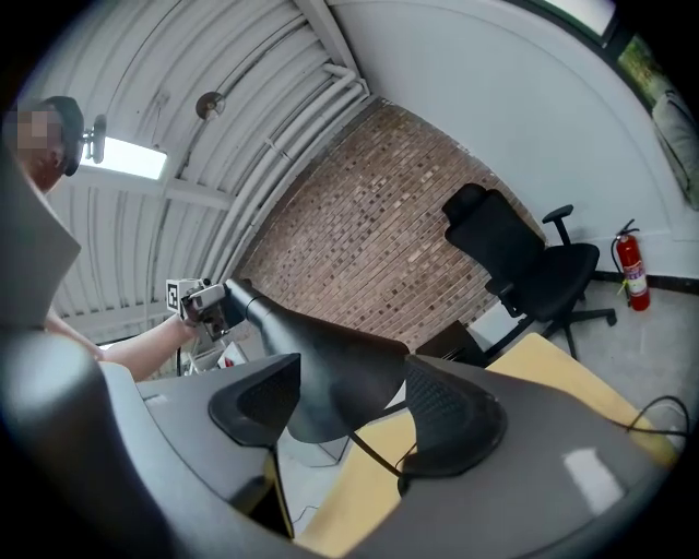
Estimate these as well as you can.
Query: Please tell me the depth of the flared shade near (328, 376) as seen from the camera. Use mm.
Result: It's roughly 127mm from the lens.
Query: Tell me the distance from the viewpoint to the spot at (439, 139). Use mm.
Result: It's about 1106mm away.
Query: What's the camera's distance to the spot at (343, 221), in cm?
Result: I'd estimate 145.3cm.
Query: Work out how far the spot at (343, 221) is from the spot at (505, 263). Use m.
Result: Estimated: 1.294m.
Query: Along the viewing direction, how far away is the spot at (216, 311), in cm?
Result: 29.0cm from the camera.
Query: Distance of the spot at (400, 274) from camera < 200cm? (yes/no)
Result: Yes.
